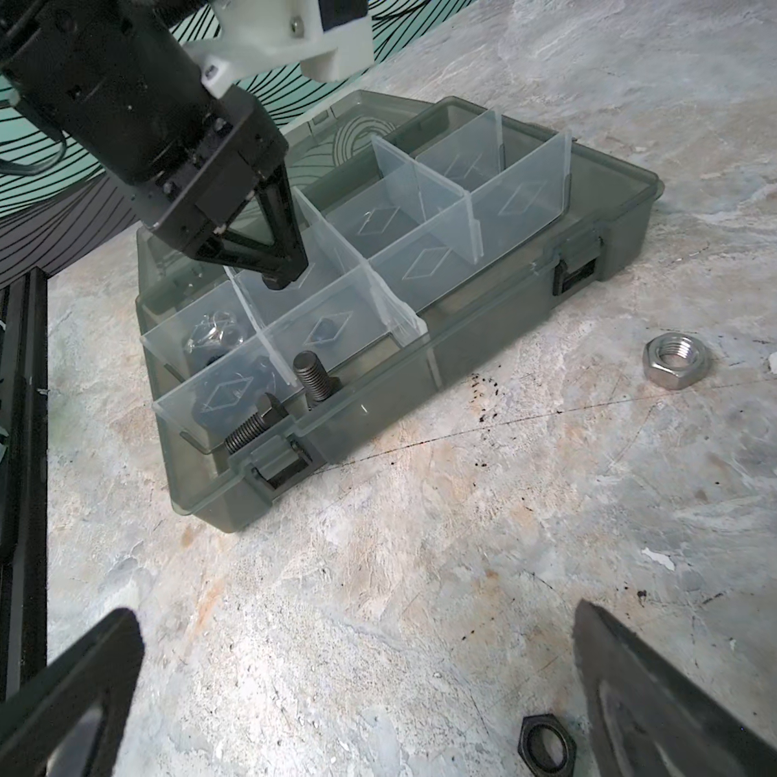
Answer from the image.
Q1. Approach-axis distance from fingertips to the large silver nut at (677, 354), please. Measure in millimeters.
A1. 138 mm

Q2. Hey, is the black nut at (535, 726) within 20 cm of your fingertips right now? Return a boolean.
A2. True

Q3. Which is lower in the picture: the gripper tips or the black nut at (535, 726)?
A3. The black nut at (535, 726)

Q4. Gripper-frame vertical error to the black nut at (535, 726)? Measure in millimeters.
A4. Down 86 mm

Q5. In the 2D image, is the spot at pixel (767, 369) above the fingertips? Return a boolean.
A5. True

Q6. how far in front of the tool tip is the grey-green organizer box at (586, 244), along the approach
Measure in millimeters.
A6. 173 mm

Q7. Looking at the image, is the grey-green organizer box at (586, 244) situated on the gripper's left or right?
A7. Right

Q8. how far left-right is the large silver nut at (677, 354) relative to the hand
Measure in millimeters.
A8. Right 166 mm

